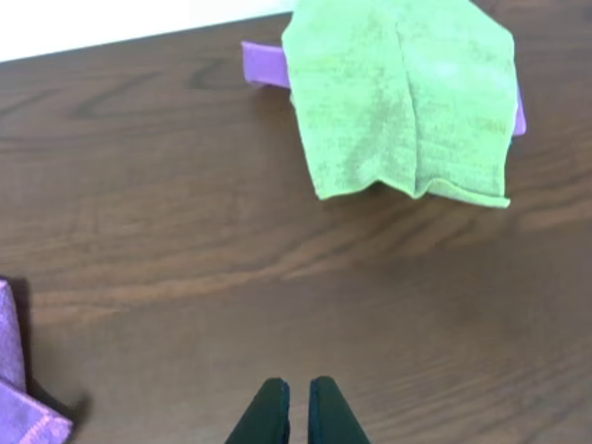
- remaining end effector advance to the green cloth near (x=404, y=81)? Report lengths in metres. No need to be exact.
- About 0.39 metres
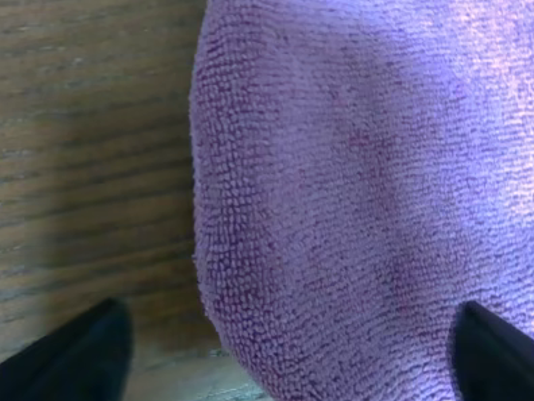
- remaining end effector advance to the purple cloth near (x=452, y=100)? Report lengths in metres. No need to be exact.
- About 0.04 metres
